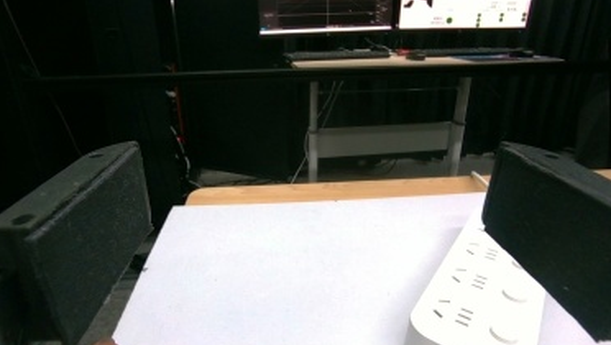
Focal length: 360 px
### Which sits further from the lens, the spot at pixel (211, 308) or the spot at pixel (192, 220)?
The spot at pixel (192, 220)

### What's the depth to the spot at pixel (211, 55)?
194 centimeters

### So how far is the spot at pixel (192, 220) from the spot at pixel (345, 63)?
118 centimeters

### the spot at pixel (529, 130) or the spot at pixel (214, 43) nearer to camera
The spot at pixel (214, 43)

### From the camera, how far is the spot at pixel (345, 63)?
145 centimeters

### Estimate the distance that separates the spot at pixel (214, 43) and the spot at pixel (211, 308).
187 centimeters

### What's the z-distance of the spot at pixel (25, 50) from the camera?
105 centimeters

